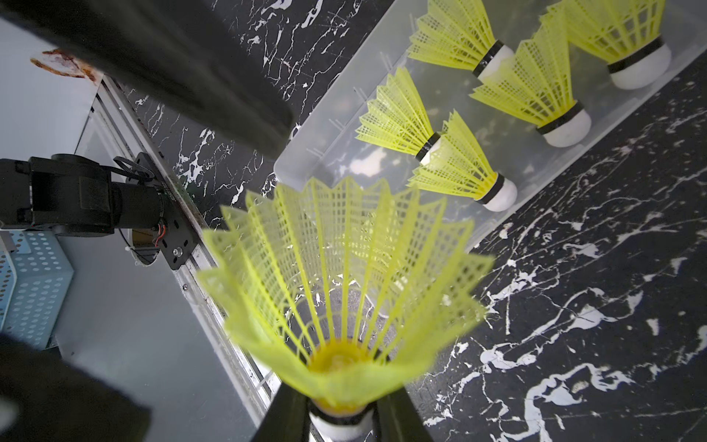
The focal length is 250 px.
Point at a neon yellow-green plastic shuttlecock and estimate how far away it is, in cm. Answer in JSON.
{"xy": [528, 89], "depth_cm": 17.0}
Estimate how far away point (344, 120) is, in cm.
26.6
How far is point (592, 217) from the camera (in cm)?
18.9
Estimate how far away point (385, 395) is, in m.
0.069
